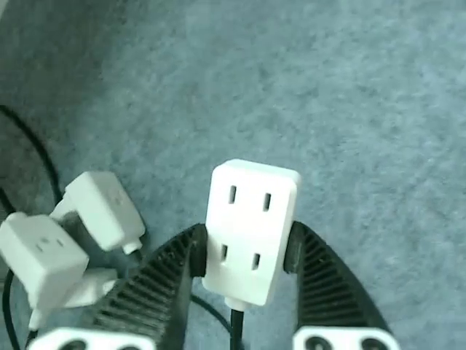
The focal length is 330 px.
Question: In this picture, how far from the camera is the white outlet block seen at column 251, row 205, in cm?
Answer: 11.8

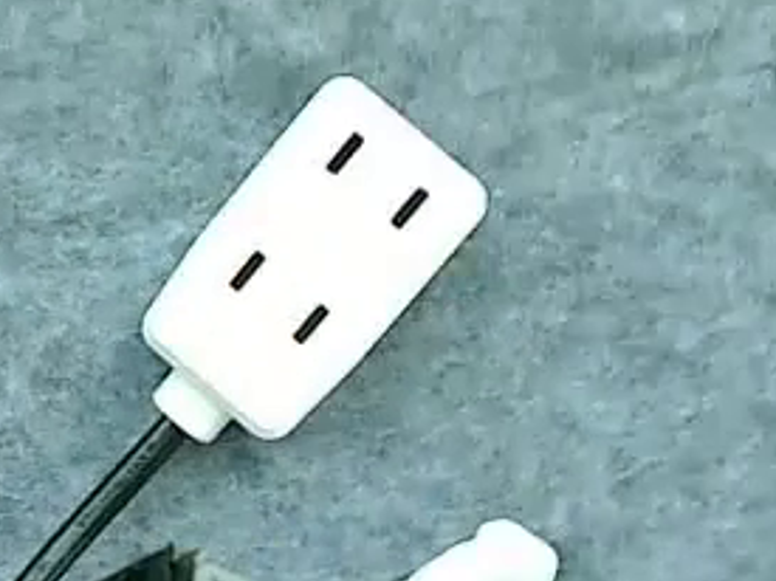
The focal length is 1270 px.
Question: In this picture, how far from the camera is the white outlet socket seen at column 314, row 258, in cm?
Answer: 18.6

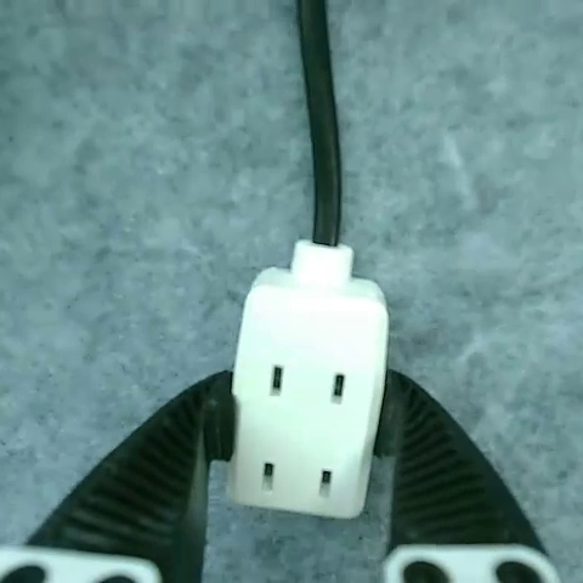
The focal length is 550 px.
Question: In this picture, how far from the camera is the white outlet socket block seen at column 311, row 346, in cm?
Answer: 10.7

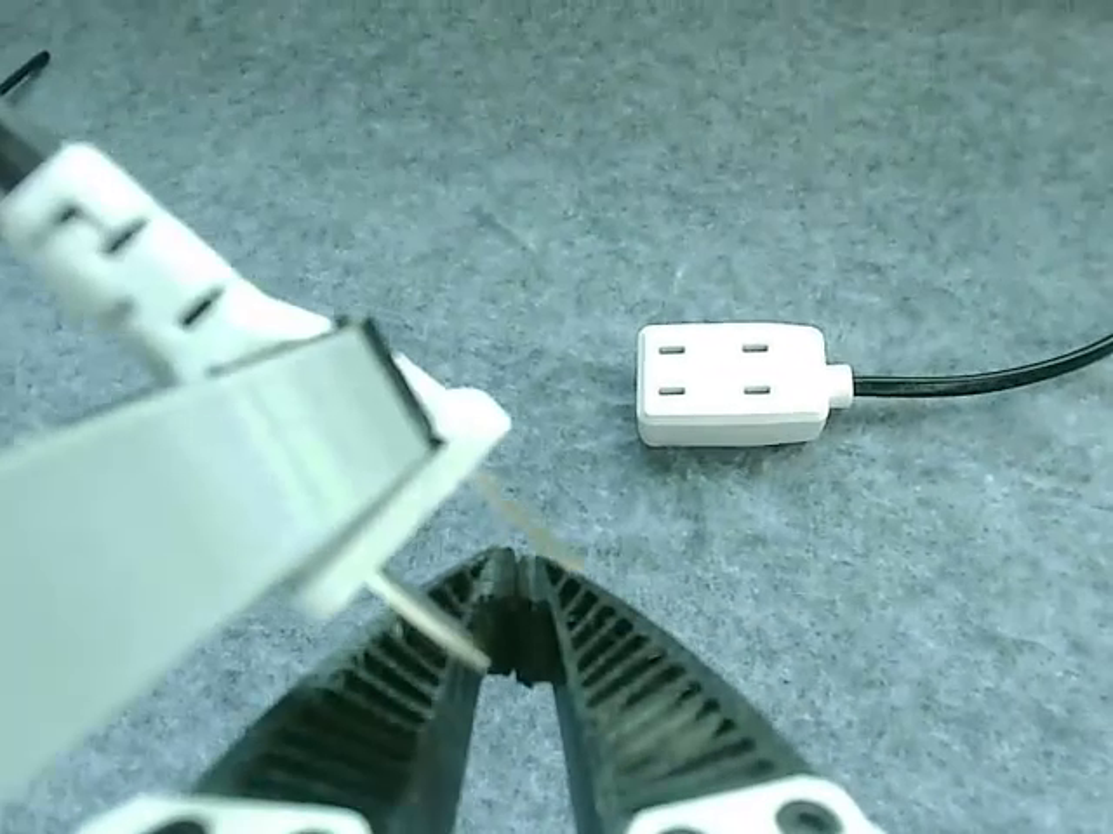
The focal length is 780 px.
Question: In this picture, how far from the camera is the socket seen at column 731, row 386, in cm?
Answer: 20.4

